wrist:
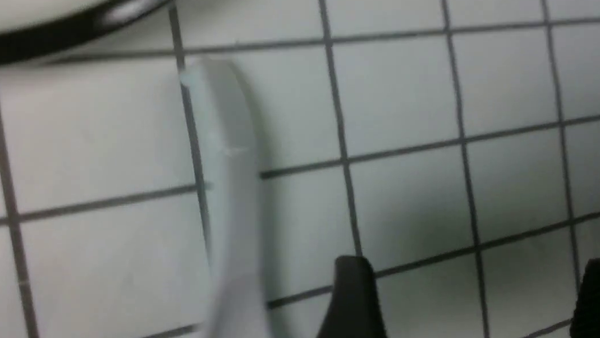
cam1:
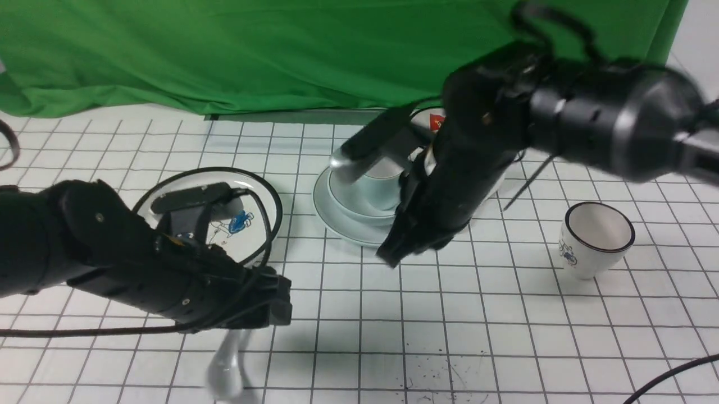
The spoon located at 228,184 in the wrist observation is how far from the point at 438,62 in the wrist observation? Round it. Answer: roughly 9 centimetres
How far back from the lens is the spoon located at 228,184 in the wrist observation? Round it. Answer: Its depth is about 16 centimetres.
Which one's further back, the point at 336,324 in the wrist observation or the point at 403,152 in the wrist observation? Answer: Farther: the point at 403,152 in the wrist observation
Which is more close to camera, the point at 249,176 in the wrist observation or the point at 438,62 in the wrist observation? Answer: The point at 249,176 in the wrist observation is closest.
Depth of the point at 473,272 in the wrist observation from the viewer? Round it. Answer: Close to 20 centimetres.
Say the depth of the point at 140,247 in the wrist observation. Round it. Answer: About 14 centimetres from the camera.
